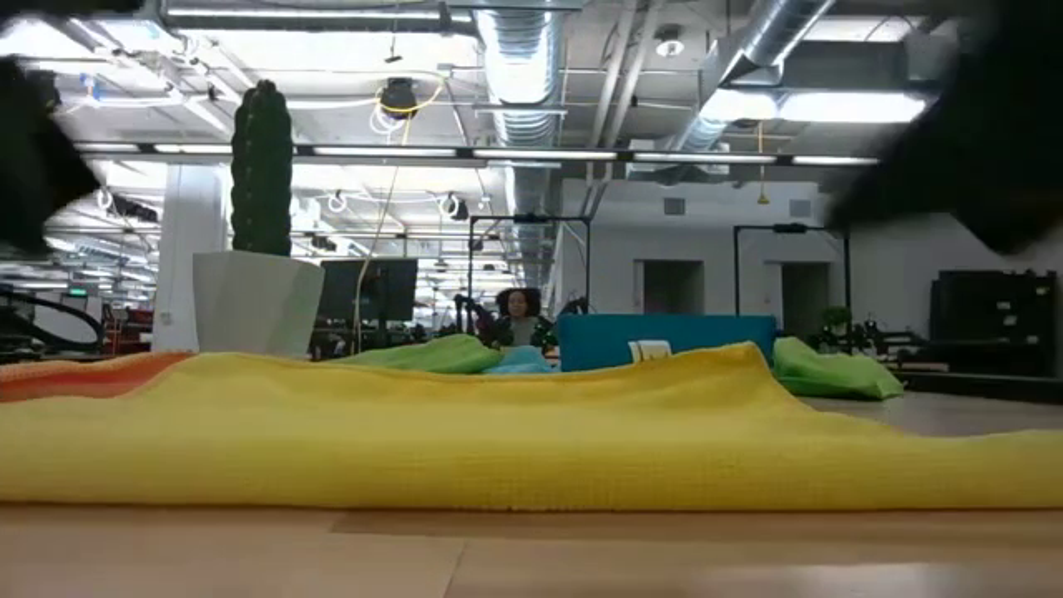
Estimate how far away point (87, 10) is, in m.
0.198
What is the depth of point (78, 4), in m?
0.196
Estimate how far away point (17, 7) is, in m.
0.188
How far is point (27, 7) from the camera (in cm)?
19.0
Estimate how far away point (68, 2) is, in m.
0.194
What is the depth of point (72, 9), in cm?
19.6
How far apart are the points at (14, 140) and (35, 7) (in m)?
0.084
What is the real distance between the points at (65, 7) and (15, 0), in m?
0.013
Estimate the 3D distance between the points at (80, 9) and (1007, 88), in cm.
29.9
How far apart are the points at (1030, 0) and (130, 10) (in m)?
0.287
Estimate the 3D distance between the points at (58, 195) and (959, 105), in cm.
33.0
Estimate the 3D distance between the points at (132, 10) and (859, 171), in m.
0.259
